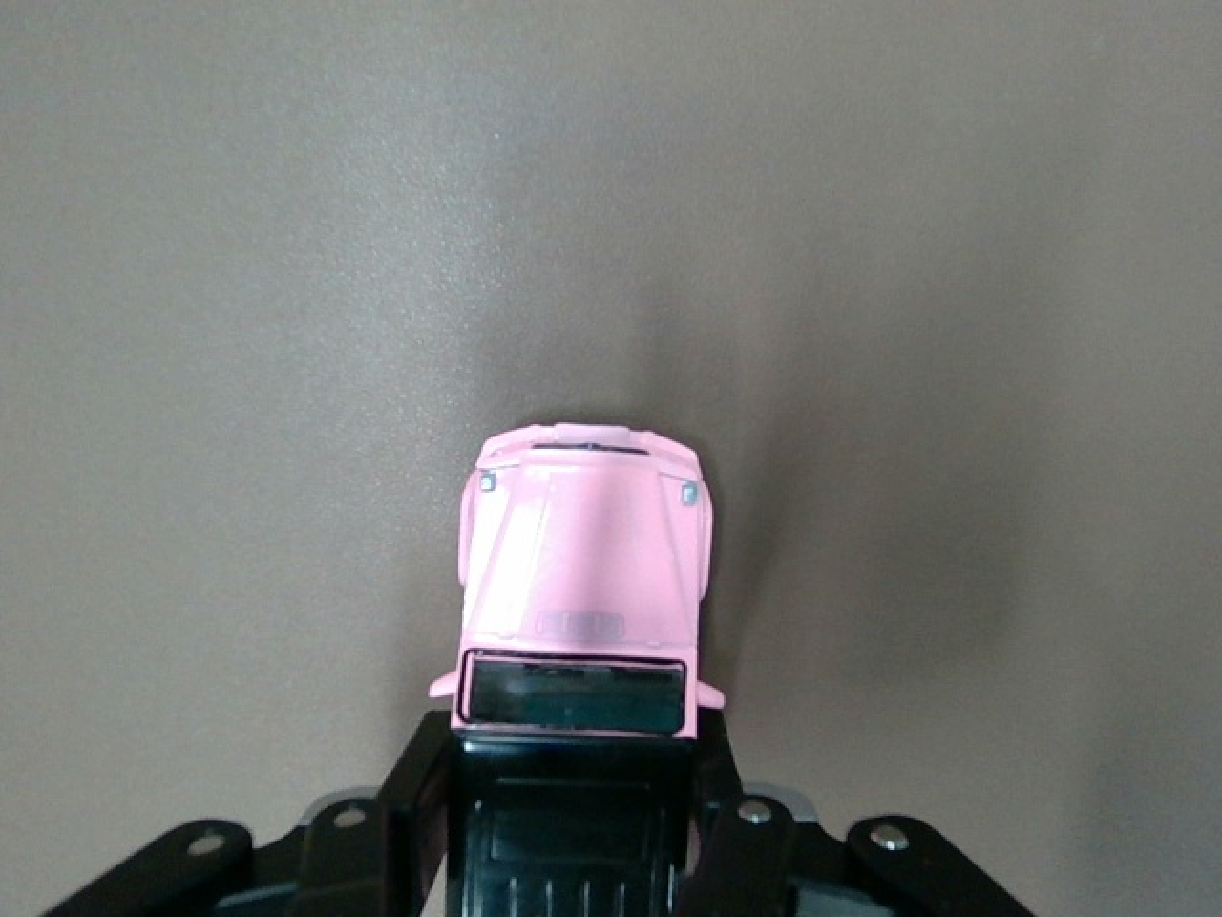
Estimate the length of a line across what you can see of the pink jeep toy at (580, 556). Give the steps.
Actual size ≈ 5.7 cm
Opposite edges: (575, 730), (585, 427)
Size in pixels = √((585 - 575)² + (730 - 427)²) = 303 px
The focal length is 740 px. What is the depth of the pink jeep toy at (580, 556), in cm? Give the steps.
Depth = focal length × actual size / size in pixels = 740 × 5.7 / 303 = 13.9 cm
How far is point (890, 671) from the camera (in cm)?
17.6
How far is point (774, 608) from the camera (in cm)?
17.3
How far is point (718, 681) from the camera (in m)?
0.17
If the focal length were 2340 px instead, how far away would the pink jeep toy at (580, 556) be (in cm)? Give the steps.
Depth = focal length × actual size / size in pixels = 2340 × 5.7 / 303 = 44.0 cm
